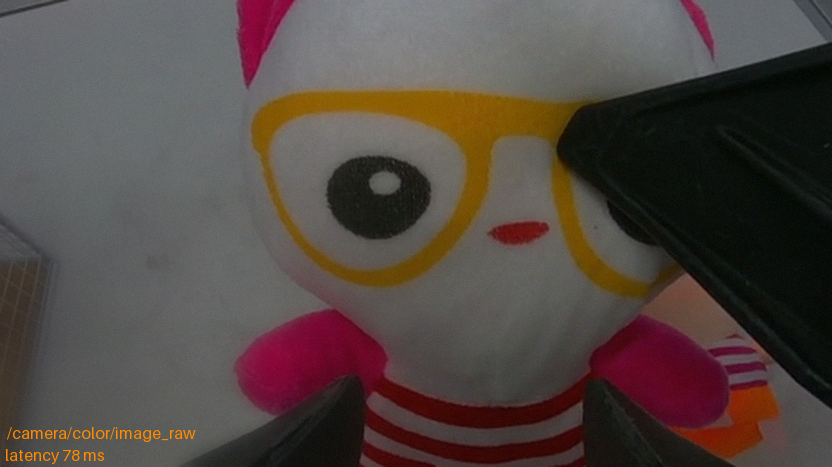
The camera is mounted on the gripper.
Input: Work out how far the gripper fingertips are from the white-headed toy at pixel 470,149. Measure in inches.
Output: 2.2 inches.
